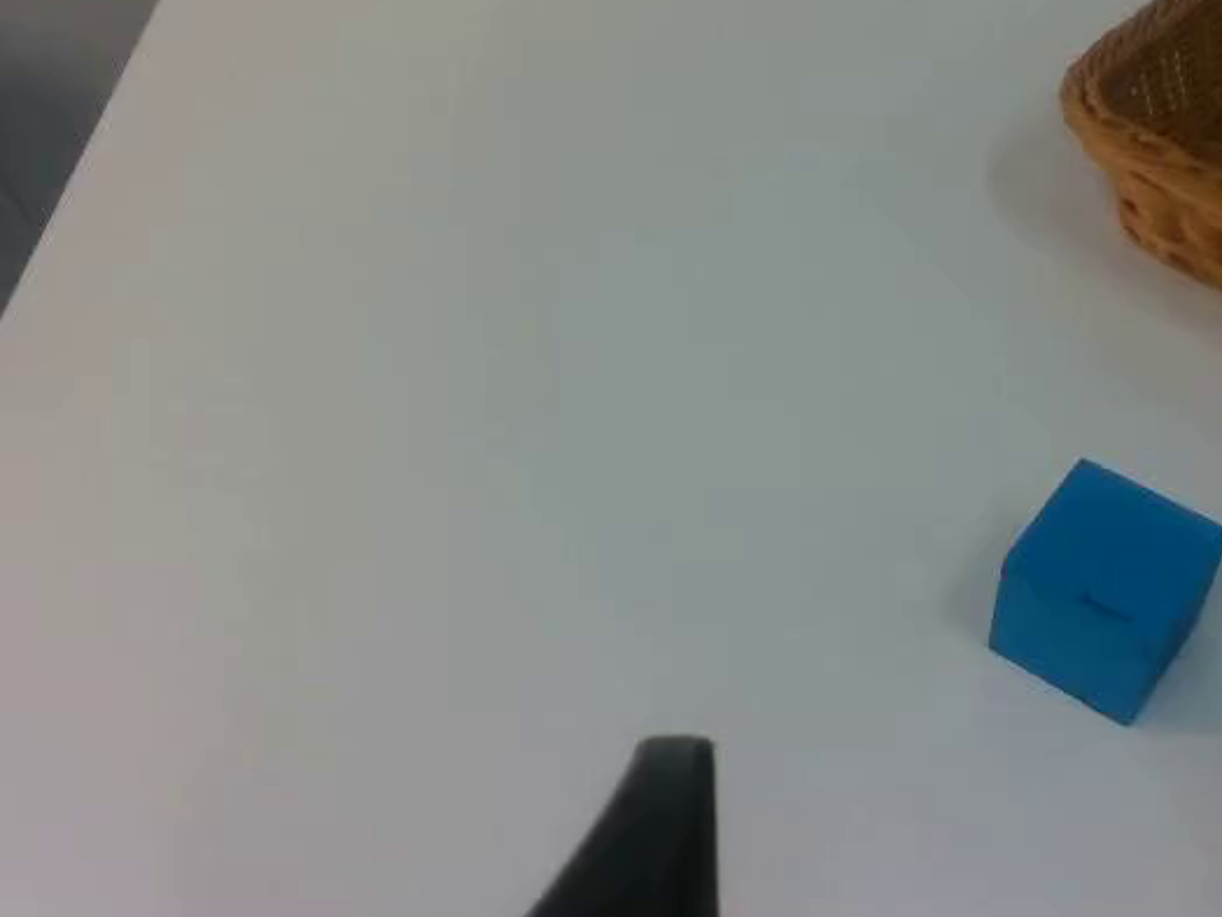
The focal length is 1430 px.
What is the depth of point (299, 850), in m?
0.41
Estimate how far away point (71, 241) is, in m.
0.58
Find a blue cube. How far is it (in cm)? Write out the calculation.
Pixel: (1106, 586)
Edges: (1047, 683), (1157, 493)
Apparent size = √((1157 - 1047)² + (683 - 493)²) = 220 px
Physical size ≈ 6.7 cm
Distance from the camera = focal length × physical size / apparent size = 1430 × 6.7 / 220 = 43.5 cm
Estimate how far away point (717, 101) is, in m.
0.64
